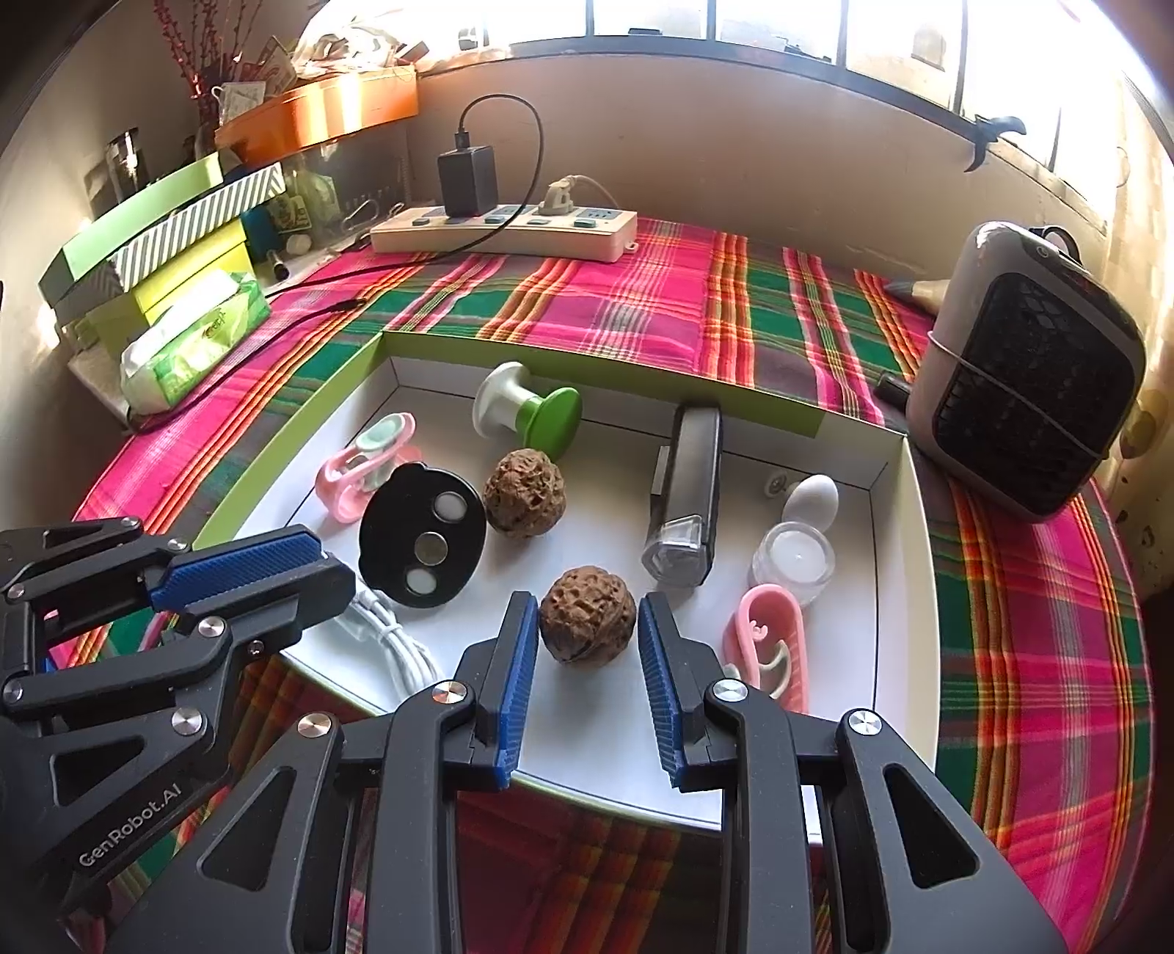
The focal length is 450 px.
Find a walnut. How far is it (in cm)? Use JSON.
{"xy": [523, 494], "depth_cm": 14.2}
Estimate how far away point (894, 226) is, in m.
0.342
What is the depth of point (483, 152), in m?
0.311
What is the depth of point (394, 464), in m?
0.173
